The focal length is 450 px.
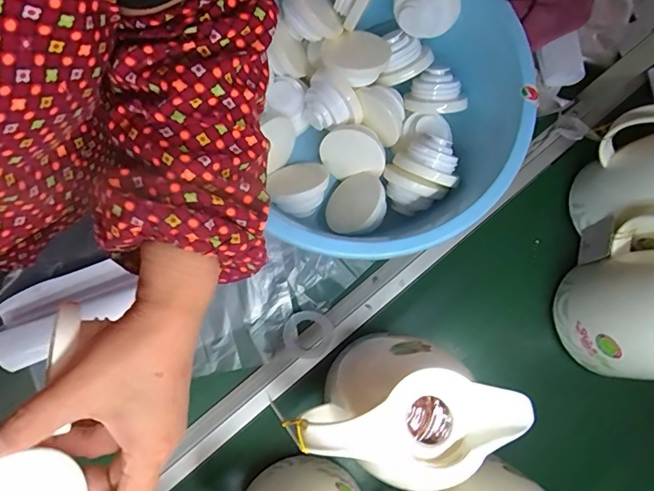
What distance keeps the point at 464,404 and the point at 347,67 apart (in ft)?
1.205

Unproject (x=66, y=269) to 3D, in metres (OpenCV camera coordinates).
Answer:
(-0.315, 0.029, 0.544)

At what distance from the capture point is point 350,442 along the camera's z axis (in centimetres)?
35.6

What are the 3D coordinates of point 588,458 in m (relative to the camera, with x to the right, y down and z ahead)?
(0.351, 0.286, 0.604)

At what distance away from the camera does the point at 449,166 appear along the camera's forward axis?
508 mm

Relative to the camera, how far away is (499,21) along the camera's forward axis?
0.461 m

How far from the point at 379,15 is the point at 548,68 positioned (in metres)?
0.229

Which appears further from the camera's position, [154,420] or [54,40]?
[154,420]

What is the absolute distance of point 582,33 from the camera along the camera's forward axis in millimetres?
555

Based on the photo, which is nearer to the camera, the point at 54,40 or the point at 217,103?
the point at 54,40

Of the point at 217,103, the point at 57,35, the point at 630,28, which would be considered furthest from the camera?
the point at 630,28

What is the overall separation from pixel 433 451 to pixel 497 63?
403 mm

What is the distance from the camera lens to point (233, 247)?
0.299 meters

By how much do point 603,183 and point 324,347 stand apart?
401 mm

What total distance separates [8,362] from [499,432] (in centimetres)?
50.8

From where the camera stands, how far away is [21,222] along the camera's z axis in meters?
0.318

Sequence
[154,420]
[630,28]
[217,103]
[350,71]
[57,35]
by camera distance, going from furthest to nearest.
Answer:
[630,28] > [350,71] > [217,103] > [154,420] > [57,35]

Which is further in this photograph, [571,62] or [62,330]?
[571,62]

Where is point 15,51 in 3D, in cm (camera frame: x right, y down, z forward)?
(-15.2, -9.5, 22.0)

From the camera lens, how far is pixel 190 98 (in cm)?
28.1

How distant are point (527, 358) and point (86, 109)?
60.8cm

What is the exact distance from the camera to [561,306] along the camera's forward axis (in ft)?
1.852

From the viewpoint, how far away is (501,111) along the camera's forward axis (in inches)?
19.95
